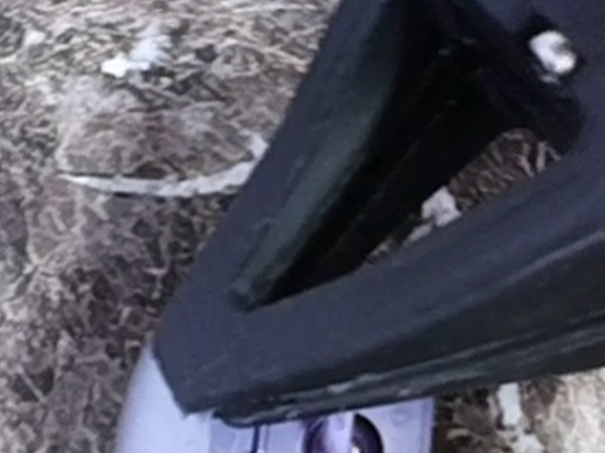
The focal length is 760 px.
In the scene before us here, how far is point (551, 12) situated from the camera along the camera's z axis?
70 mm

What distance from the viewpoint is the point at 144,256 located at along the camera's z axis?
6.50 inches

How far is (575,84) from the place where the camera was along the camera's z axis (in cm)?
6.7

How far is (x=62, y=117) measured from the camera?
0.575 feet

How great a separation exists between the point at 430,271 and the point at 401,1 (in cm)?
3.7

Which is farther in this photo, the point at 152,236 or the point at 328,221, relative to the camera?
the point at 152,236

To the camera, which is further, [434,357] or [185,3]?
[185,3]

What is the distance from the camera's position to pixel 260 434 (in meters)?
0.112

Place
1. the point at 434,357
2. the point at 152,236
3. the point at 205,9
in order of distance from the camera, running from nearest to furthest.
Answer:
the point at 434,357 < the point at 152,236 < the point at 205,9

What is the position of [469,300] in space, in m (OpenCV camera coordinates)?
(0.016, 0.007, 0.072)

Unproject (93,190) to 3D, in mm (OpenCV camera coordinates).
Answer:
(-48, -8, 169)

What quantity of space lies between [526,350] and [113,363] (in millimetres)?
100

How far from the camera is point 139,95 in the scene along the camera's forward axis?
0.178m

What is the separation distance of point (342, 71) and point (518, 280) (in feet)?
0.125

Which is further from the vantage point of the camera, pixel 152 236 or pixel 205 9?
pixel 205 9

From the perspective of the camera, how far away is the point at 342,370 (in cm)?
8.3

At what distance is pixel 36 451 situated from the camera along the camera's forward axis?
0.149 metres

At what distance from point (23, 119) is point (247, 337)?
0.364ft

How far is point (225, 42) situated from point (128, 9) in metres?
0.028

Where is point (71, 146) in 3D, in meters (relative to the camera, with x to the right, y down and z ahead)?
(-0.055, -0.019, 0.173)

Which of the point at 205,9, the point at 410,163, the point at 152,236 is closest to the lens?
the point at 410,163

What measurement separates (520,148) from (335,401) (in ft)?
0.357

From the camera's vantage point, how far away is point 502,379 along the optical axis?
8.8 cm
